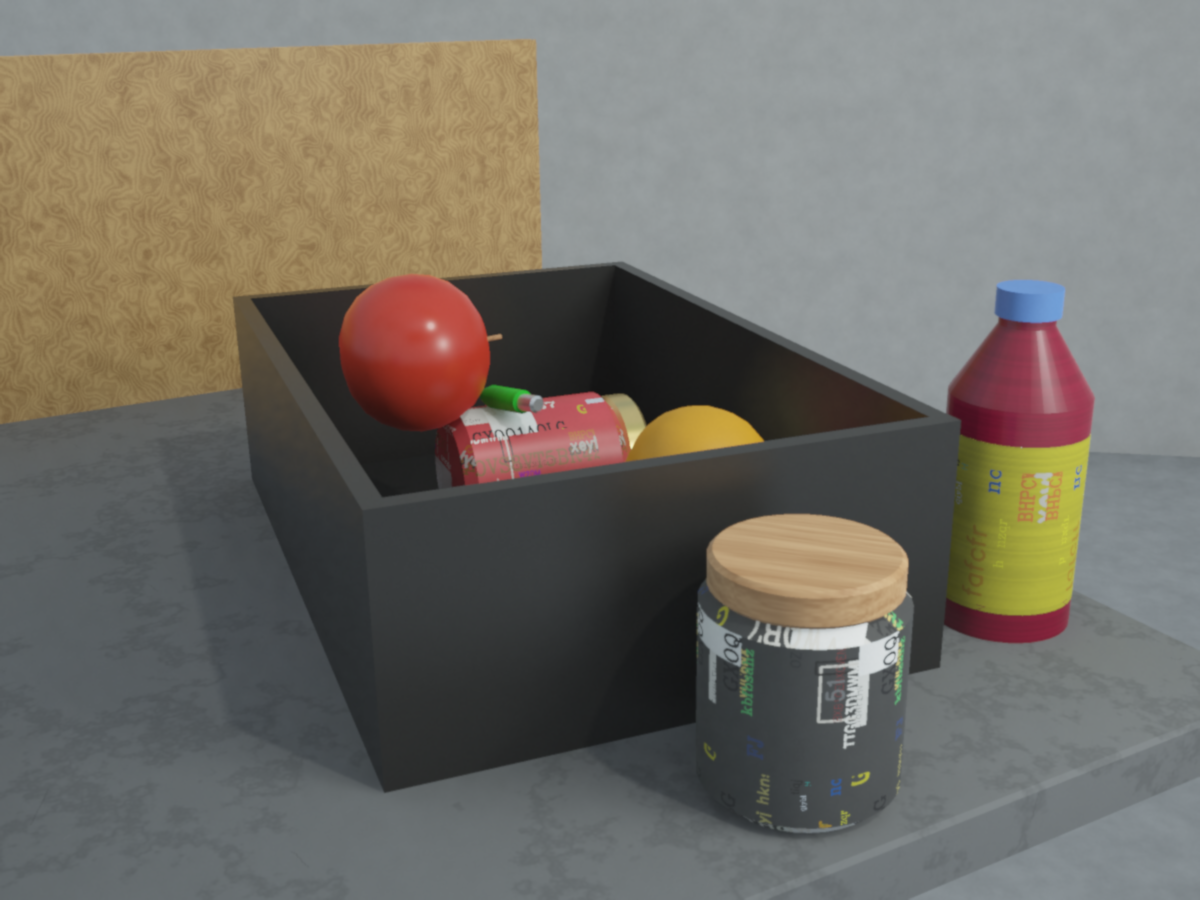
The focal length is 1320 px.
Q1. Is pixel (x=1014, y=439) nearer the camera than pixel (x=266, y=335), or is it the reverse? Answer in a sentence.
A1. Between pixel (x=1014, y=439) and pixel (x=266, y=335), the one more in the foreground is pixel (x=1014, y=439).

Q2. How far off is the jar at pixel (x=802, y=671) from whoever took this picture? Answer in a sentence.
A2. The range from the camera to the jar at pixel (x=802, y=671) is 462 mm.

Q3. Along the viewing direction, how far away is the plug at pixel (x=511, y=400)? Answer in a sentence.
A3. From where the picture was taken, the plug at pixel (x=511, y=400) is about 703 mm away.

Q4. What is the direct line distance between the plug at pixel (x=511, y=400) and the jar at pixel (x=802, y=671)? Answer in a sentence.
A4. Going straight from the plug at pixel (x=511, y=400) to the jar at pixel (x=802, y=671) covers 288 mm.

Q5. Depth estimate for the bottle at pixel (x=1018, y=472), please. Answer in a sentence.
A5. The distance from the camera to the bottle at pixel (x=1018, y=472) is 601 mm.

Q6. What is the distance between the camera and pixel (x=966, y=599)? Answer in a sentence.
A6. By my estimate, pixel (x=966, y=599) is 632 mm from the camera.

